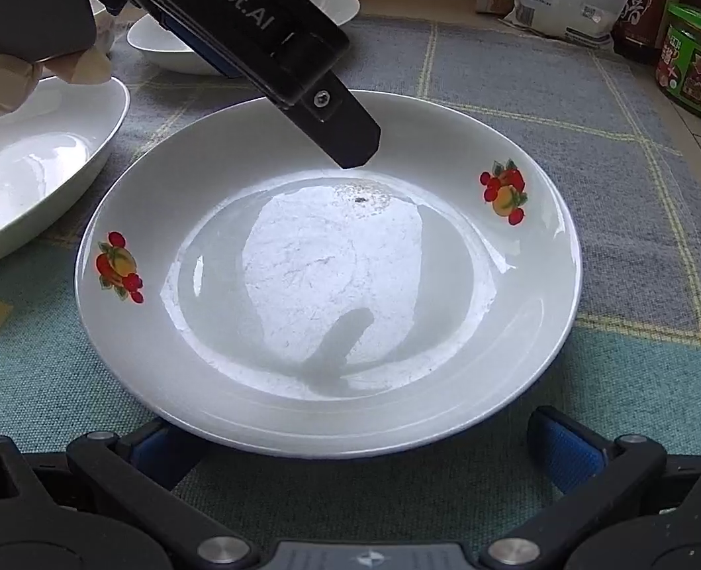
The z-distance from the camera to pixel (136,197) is 7 inches.
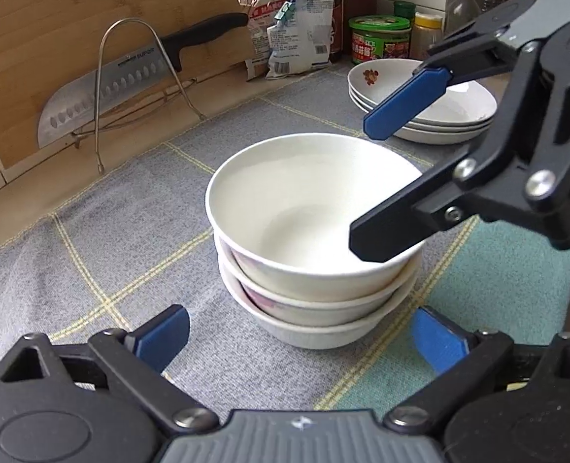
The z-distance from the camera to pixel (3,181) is 14 inches.
